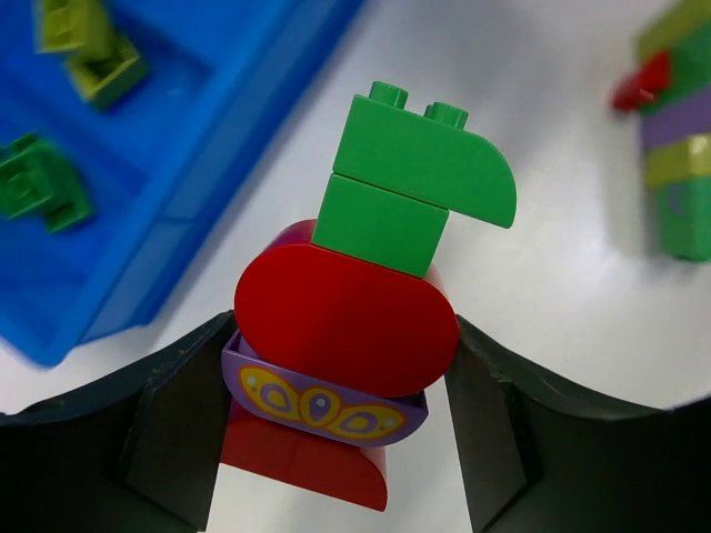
Give me the range from the camera to pixel <166, 419>. Answer in cm. Roughly is fine. 9 centimetres.
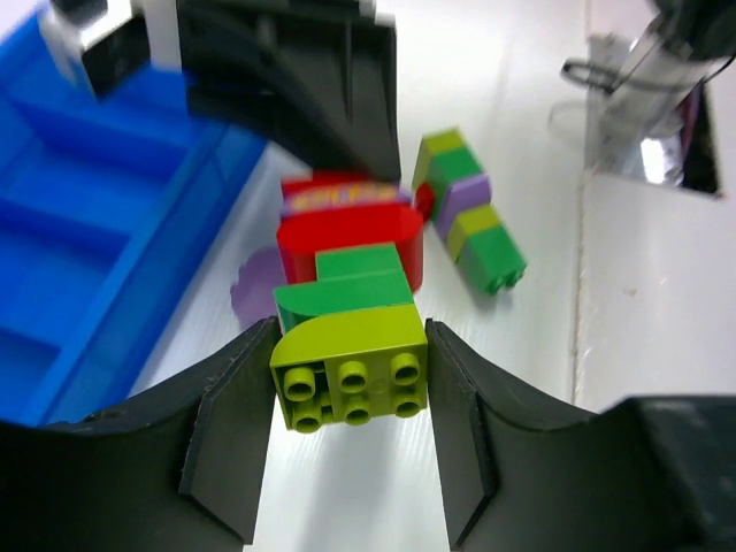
Give me the range from the camera to pixel <613, 29>. Answer in cm. Roughly is fine. 53 centimetres.
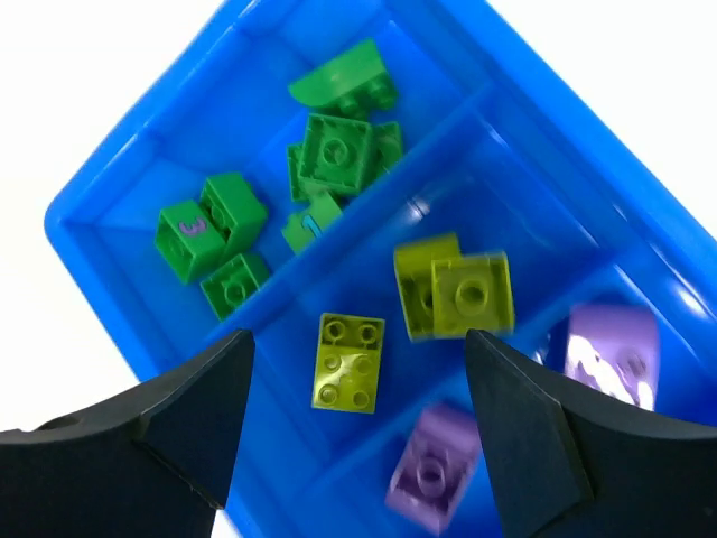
Give me the range from the camera to pixel <143, 423>. Answer in cm. Roughly is fine. 7 centimetres.
